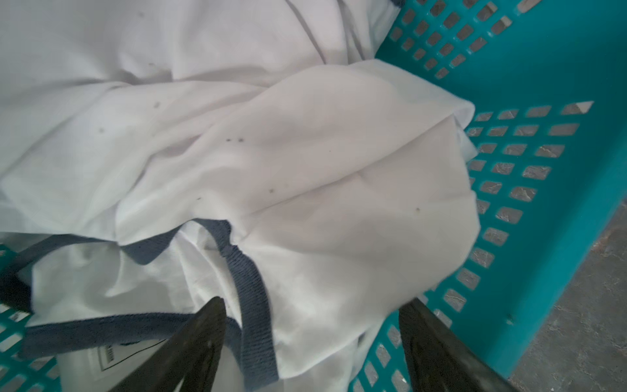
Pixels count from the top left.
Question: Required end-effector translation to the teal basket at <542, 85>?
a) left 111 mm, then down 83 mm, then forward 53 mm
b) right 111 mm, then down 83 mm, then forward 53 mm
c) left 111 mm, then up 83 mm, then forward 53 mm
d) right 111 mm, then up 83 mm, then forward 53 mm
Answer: d

